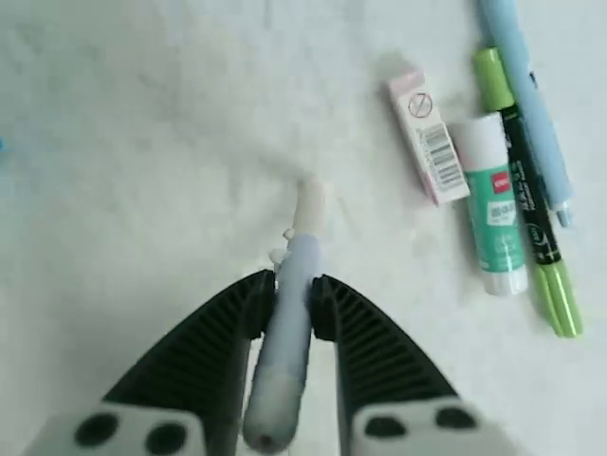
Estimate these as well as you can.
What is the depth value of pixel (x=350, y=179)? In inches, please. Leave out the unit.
7.7
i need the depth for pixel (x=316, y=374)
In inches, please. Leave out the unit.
9.0
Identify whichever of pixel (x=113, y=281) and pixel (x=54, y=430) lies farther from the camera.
pixel (x=113, y=281)
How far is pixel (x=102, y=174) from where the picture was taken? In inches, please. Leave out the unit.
8.0
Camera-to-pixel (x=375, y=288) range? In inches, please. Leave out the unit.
8.2
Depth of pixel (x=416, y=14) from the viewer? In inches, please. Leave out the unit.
7.0
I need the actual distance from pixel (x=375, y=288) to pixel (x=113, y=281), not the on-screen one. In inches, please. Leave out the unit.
5.1
